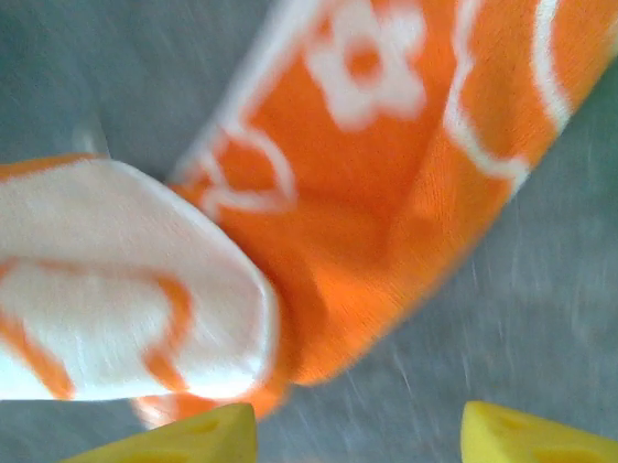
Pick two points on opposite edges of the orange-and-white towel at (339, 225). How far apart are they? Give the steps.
Physical size ≈ 12.5 cm
Edges: (241, 72), (399, 318)
Apparent size = √((399 − 241)² + (318 − 72)²) = 292 px
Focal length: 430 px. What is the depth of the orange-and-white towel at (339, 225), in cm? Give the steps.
Distance = focal length × physical size ÷ apparent size = 430 × 12.5 ÷ 292 = 18.4 cm
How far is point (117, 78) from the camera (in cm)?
20.1
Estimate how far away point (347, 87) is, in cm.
17.5
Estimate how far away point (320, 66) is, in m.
0.178
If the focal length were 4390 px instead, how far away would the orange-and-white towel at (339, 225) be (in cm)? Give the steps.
Distance = focal length × physical size ÷ apparent size = 4390 × 12.5 ÷ 292 = 187.9 cm
